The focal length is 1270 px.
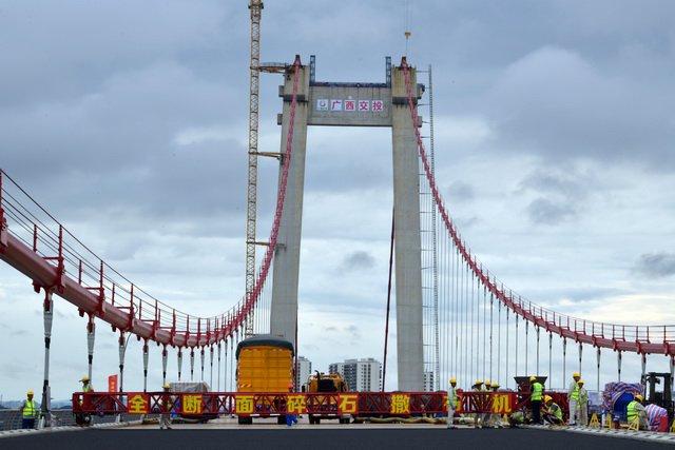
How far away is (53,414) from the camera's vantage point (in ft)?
187

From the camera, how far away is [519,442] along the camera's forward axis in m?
38.0

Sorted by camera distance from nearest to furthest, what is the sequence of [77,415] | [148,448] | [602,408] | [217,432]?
[148,448] → [217,432] → [77,415] → [602,408]

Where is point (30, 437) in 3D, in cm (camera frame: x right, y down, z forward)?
(-984, 682, 4078)

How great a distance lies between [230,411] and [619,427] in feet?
62.3

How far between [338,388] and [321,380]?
1.62 metres

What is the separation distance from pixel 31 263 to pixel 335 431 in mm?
13958

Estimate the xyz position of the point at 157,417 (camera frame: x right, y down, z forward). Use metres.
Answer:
(-10.03, 10.77, 71.12)

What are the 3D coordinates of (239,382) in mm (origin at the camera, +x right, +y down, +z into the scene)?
(-5391, 8684, 70438)

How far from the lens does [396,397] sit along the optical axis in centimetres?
6284

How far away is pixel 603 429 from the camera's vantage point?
4891cm

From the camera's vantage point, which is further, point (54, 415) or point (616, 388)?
point (616, 388)

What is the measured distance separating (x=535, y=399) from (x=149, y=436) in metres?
20.0

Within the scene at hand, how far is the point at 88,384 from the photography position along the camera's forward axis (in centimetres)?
6012

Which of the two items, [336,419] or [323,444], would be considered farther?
[336,419]

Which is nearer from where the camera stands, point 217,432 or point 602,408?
point 217,432

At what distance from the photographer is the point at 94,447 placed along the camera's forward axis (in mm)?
33281

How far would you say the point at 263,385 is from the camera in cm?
6975

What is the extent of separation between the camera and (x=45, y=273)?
174 feet

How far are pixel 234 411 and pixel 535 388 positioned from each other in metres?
15.2

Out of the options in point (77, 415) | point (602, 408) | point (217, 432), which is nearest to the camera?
point (217, 432)

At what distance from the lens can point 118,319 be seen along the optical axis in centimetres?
6969

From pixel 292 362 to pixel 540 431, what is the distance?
24409 millimetres
